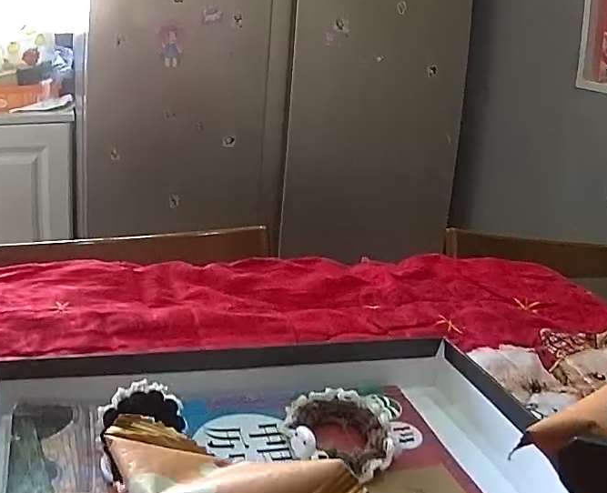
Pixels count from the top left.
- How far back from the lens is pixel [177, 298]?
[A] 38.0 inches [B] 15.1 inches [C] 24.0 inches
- C
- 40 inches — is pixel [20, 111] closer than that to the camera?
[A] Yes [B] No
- B
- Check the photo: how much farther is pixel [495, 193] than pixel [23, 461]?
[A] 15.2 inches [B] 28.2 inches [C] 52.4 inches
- C
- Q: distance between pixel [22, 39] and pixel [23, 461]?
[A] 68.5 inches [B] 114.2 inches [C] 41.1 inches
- A
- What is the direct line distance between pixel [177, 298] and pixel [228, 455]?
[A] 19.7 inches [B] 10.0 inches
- B
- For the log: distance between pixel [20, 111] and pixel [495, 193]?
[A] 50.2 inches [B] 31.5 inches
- A
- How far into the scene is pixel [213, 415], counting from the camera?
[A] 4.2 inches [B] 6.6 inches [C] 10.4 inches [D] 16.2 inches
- D
